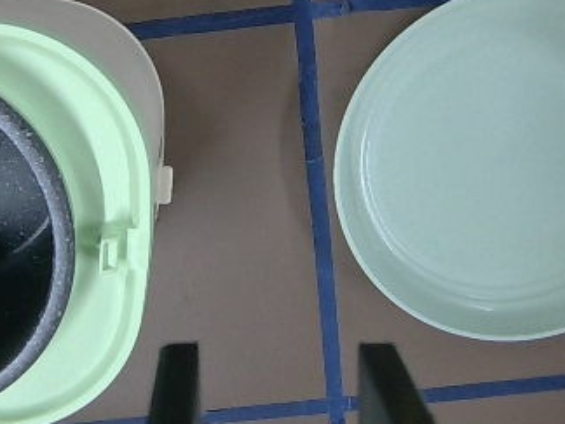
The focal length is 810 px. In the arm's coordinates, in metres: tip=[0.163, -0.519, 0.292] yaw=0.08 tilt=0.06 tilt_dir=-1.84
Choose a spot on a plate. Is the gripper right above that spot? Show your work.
Plate: at (522, 156)
Where the gripper would land: (252, 122)
Gap right in the image ≈ 0.150 m
Gap up in the image ≈ -0.020 m
Image right, in the arm's axes = (cos(yaw), sin(yaw)) = (cos(0.08), sin(0.08)) = (0.997, 0.080)
Image up, in the arm's axes = (-sin(yaw), cos(yaw)) = (-0.080, 0.997)
Move = gap right × image right + gap up × image up = 0.150 × (0.997, 0.080) + (-0.020) × (-0.080, 0.997) = (0.151, -0.008) m
Goal = tip + move = (0.163, -0.519) + (0.151, -0.008) = (0.314, -0.527) m
Length of the move = √(0.151² + (-0.008)²) = 0.151 m
Lined up (within 0.02 m)? 0.151 ≥ 0.02, so no
